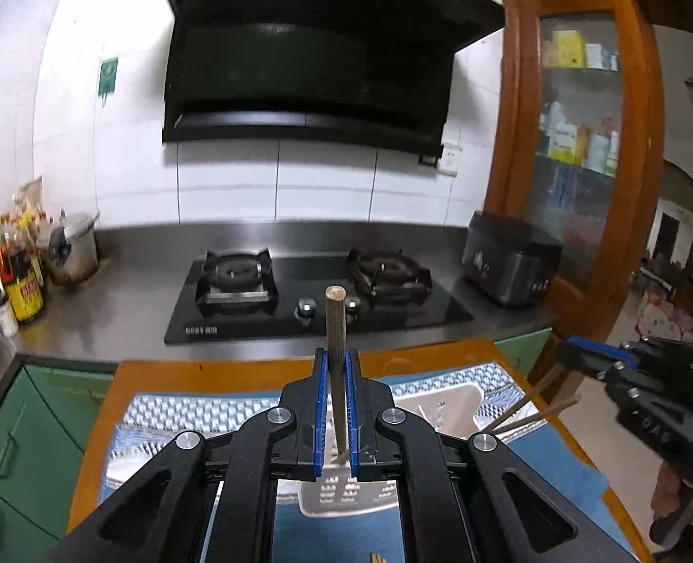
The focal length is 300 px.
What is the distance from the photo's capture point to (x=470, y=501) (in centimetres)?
5.5

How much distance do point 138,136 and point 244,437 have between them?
3.298ft

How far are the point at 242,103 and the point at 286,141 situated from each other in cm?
19.2

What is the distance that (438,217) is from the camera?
43.96 inches

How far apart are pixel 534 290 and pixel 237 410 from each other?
83.8cm

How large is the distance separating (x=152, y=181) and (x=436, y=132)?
959 mm

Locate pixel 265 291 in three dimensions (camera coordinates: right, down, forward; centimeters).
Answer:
(-20.1, 2.5, 72.1)

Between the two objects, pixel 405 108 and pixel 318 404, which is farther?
pixel 405 108

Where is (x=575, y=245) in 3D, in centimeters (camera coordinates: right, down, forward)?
(79.1, -12.6, 79.3)

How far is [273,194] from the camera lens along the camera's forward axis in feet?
2.981

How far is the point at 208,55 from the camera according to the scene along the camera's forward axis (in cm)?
57.2

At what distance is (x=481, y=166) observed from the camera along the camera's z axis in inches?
41.81

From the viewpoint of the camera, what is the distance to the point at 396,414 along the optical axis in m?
0.080

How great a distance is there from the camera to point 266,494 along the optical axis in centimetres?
5.3

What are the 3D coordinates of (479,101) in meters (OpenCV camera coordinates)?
(0.531, -0.708, 0.928)

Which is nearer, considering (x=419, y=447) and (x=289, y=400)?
(x=419, y=447)

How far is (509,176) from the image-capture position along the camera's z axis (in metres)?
1.018

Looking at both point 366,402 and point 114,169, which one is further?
point 114,169

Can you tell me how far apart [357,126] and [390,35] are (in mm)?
337

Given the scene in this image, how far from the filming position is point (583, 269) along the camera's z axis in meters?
0.759

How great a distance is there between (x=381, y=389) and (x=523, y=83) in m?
1.302

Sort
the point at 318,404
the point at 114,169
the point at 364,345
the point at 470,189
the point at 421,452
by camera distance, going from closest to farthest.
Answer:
the point at 421,452, the point at 318,404, the point at 364,345, the point at 114,169, the point at 470,189

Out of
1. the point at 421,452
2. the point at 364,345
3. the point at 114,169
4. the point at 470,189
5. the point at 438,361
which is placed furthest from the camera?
the point at 470,189
